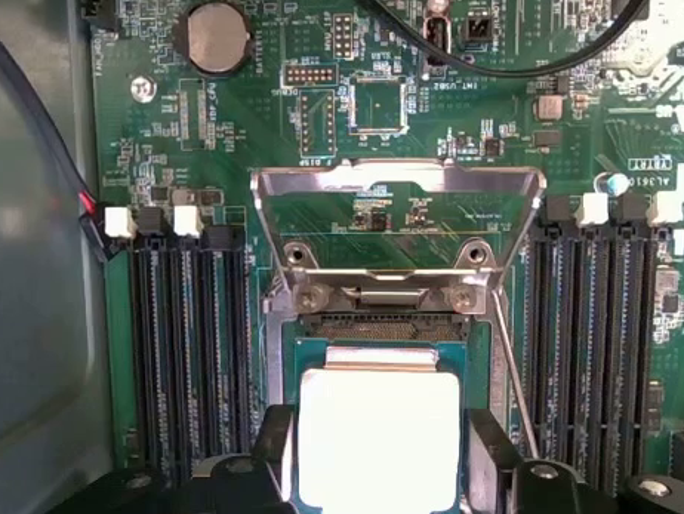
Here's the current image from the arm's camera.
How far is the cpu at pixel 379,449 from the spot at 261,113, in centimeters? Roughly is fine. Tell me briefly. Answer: Just about 11 centimetres.
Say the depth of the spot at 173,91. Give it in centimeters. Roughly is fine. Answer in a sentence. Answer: I'd estimate 18 centimetres.
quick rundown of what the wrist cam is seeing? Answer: It's looking at a computer motherboard with a processor and a metal retention frame in the middle, and long memory slots on both sides. Black gripper parts are at the bottom edge on either side of the processor. There's also a round coin cell near the top left and a couple of dark cables.
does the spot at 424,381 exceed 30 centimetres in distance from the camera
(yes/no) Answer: No.
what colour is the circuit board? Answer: Green
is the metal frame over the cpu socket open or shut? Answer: It's open, swung up away from the socket.
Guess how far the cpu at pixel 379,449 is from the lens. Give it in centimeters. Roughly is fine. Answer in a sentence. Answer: That's 14 centimetres.
